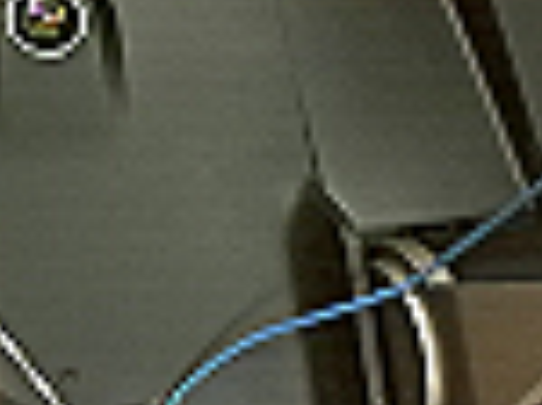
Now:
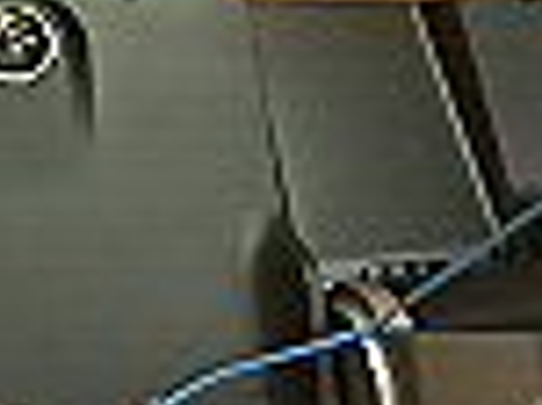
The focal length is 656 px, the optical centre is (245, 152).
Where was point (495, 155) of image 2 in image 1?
[523, 119]
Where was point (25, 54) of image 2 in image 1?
[55, 30]
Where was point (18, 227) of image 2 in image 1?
[58, 199]
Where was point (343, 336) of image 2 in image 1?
[384, 293]
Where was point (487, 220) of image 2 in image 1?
[516, 181]
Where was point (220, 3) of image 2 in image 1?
out of view
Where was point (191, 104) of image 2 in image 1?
[220, 74]
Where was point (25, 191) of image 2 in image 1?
[63, 164]
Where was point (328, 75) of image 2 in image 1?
[353, 42]
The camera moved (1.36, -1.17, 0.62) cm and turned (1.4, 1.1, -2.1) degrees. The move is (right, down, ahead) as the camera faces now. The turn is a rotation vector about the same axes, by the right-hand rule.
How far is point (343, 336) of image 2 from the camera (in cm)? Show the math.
Match in image 1: (384, 293)
Lens distortion: small
With the camera's turn undone = (384, 293) rotated by (-1.4, -1.1, 2.1) degrees = (366, 314)
Disparity in x = 366 - 343 = 23 px
Pixels from centre = 366 - 245 = 121 px
Depth = (focal length × move right - pixels from centre × move ahead) / disparity = (656 × 1.36 - 121 × 0.62) / 23 = (892.16 - 75.02) / 23 = 817.14 / 23 = 35.5 cm
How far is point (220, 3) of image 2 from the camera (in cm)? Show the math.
Match in image 1: out of view, so can't triangulate
Depth by eye ≈ 50.5 cm
